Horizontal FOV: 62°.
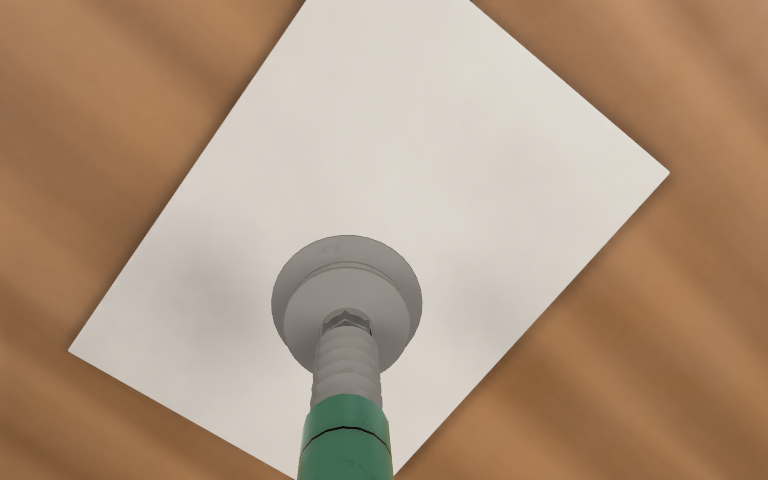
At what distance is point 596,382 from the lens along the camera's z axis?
30.8 cm

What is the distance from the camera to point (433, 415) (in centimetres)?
30.0

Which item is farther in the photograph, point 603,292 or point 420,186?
point 603,292

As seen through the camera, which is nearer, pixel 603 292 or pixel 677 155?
pixel 677 155

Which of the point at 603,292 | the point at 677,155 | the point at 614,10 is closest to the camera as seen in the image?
the point at 614,10

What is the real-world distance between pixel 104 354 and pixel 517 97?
20.9 cm

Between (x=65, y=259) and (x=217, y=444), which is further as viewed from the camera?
(x=217, y=444)

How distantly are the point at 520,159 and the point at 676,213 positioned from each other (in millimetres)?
79

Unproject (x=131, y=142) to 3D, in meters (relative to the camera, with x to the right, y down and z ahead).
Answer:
(-0.103, -0.040, 0.258)

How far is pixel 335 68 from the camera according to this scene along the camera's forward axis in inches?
9.64

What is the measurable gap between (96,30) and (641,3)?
212 mm

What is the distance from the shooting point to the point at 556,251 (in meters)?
0.275

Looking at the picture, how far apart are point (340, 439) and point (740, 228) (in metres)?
0.242

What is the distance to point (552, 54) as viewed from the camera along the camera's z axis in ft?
0.837

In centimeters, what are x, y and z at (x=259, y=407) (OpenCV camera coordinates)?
(-5.8, 7.8, 29.4)

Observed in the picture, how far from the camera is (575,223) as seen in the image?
27.1 cm

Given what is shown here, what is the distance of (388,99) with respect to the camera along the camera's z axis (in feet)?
0.820

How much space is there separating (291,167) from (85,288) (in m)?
0.109

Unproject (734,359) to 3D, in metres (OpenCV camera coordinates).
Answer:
(0.170, 0.058, 0.308)

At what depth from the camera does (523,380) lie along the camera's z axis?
30.6 cm

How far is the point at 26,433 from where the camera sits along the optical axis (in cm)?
30.2

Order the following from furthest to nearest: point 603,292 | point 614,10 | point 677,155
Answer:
point 603,292 > point 677,155 > point 614,10

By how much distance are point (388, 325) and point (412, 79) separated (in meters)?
0.113
